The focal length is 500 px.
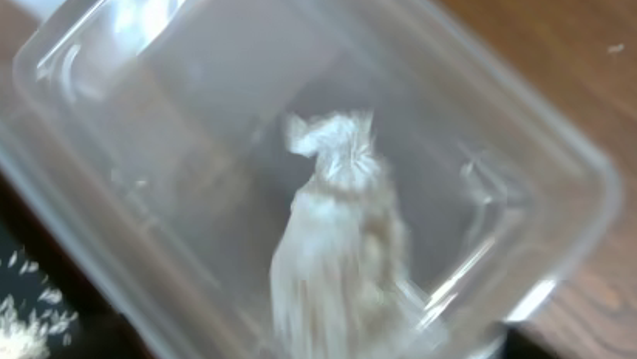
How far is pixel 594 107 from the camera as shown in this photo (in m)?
0.31

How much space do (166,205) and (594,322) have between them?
270mm

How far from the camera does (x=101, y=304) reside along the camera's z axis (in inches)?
12.78

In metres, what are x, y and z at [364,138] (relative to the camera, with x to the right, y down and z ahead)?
(0.029, -0.026, 0.320)

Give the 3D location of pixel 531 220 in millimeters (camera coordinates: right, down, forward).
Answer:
(128, 25, 306)

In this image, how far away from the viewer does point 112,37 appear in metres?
0.35

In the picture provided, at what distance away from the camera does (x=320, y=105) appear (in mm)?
326

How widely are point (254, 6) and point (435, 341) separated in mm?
245

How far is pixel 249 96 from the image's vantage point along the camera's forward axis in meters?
0.33

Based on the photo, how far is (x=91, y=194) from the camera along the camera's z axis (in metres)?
0.34

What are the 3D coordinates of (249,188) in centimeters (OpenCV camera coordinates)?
(-4.4, 0.5, 32.4)

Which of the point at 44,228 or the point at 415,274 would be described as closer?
the point at 415,274

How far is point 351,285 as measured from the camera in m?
0.31

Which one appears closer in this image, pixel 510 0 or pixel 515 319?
pixel 515 319

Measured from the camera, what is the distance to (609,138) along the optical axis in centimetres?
30.7

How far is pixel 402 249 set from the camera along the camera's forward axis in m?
0.31

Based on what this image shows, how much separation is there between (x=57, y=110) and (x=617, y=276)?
0.38 metres

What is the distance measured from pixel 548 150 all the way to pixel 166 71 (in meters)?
0.25

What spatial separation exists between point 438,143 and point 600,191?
100 mm

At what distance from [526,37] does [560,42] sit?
0.02 m
